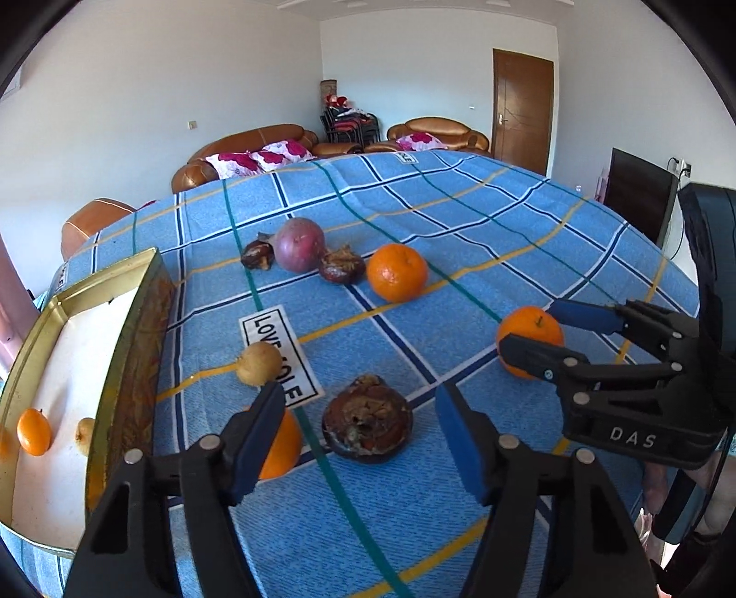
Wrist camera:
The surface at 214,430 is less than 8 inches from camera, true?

Yes

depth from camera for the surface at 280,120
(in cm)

288.0 centimeters

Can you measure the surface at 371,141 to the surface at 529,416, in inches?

166.5 inches

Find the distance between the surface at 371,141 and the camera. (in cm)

350.5 centimeters

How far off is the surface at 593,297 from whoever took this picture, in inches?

8.5 inches

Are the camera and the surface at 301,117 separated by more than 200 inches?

No

